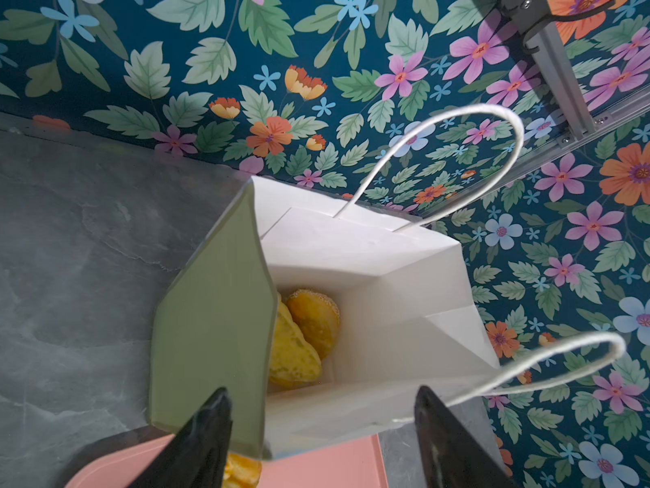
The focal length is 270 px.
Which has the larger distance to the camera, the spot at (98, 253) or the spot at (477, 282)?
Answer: The spot at (477, 282)
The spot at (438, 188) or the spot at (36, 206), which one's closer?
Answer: The spot at (36, 206)
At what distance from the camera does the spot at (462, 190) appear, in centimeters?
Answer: 78.0 cm
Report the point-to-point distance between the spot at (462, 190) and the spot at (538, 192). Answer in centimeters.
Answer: 17.5 cm
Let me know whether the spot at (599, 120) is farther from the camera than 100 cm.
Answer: No
